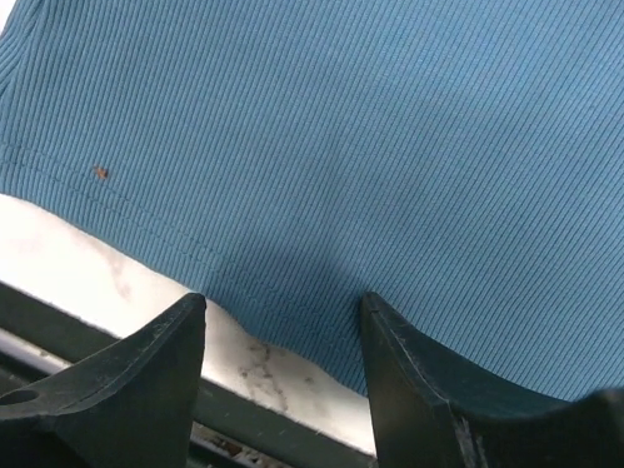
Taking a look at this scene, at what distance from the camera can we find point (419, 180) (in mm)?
136

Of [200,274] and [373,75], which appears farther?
[200,274]

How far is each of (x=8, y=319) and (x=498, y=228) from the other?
174mm

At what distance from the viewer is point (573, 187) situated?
0.132 meters

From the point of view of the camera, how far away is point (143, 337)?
10.7 centimetres

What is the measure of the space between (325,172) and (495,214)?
4.8cm

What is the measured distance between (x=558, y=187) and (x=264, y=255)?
0.084 metres

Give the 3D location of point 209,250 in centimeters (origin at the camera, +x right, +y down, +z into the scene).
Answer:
(-3.2, 0.5, 15.1)

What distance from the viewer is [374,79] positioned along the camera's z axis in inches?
5.12

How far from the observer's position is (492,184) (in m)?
0.134

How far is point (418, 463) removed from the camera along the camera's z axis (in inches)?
3.07

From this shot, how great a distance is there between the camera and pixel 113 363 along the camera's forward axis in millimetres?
91

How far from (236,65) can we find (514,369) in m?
0.118

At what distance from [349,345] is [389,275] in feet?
0.089

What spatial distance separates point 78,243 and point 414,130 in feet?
0.373

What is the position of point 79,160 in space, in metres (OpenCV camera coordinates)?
(-0.071, -0.022, 0.148)

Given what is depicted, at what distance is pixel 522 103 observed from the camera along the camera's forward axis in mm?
127

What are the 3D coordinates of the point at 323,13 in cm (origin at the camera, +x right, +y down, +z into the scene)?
(0.3, -5.7, 12.7)

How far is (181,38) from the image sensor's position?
5.32 inches

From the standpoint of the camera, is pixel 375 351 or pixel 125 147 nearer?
pixel 375 351

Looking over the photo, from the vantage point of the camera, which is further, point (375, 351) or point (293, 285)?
point (293, 285)
